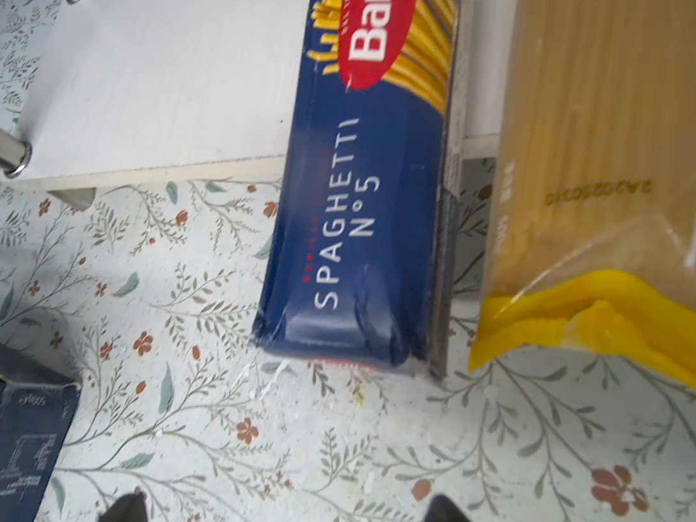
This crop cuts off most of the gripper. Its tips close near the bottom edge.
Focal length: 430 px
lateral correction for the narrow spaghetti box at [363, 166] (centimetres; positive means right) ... +3
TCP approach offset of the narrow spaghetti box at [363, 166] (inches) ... 4
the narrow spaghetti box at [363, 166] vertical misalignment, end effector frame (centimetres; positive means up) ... +5
